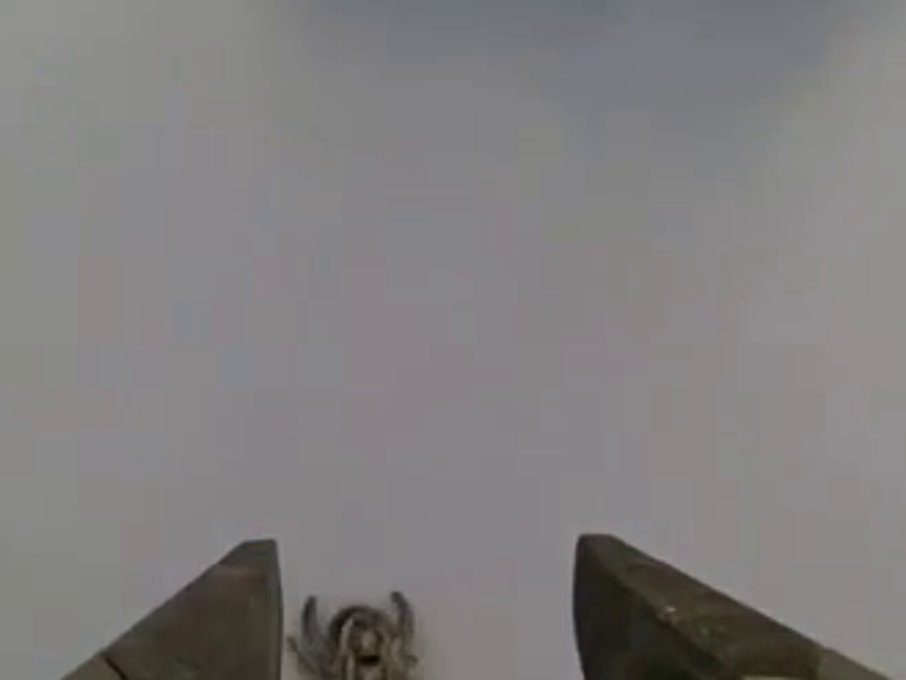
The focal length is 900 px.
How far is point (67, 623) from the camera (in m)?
0.173
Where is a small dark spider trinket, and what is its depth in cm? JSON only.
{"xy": [356, 651], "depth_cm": 17.3}
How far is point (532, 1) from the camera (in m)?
0.304
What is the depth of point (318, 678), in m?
0.171
